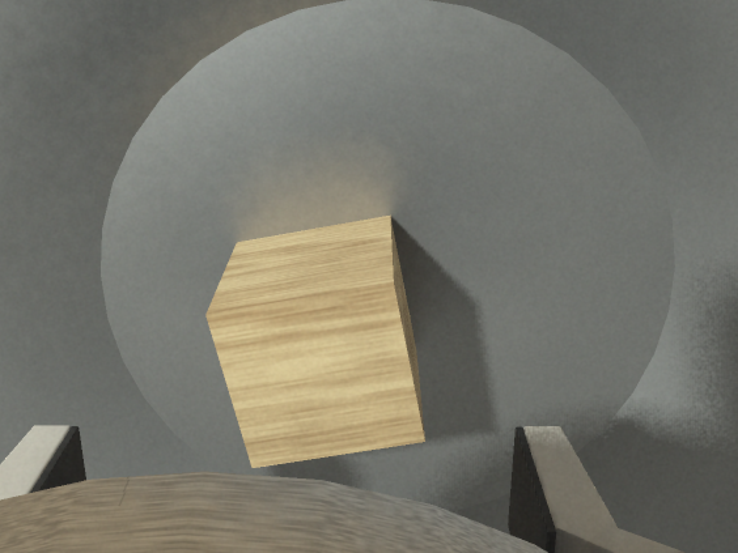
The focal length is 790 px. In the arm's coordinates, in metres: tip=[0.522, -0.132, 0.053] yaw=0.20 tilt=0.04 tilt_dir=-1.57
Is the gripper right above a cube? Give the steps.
Cube: pixel (318, 343)
Where the gripper would land: (308, 407)
Gap right in the image: about 0.002 m
Gap up in the image: about 0.012 m
Image right, in the arm's axes = (cos(yaw), sin(yaw)) = (cos(0.20), sin(0.20)) = (0.980, 0.199)
Image up, in the arm's axes = (-sin(yaw), cos(yaw)) = (-0.199, 0.980)
Move = gap right * image right + gap up * image up = 0.002 * (0.980, 0.199) + 0.012 * (-0.199, 0.980) = (0.000, 0.012) m
New position = tip + move = (0.522, -0.132) + (0.000, 0.012) = (0.522, -0.120) m
Length of the move = sqrt(0.000^2 + 0.012^2) = 0.012 m
Lined up (within 0.02 m)? 0.012 < 0.02, so yes
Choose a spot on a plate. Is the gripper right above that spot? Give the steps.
Plate: pixel (469, 88)
Where the gripper would land: (308, 407)
Gap right in the image: about 0.028 m
Gap up in the image: about 0.046 m
Image right, in the arm's axes = (cos(yaw), sin(yaw)) = (cos(0.20), sin(0.20)) = (0.980, 0.199)
Image up, in the arm's axes = (-sin(yaw), cos(yaw)) = (-0.199, 0.980)
Move = gap right * image right + gap up * image up = 0.028 * (0.980, 0.199) + 0.046 * (-0.199, 0.980) = (0.018, 0.051) m
New position = tip + move = (0.522, -0.132) + (0.018, 0.051) = (0.540, -0.081) m
Length of the move = sqrt(0.018^2 + 0.051^2) = 0.054 m
Lined up (within 0.02 m)? 0.054 >= 0.02, so no
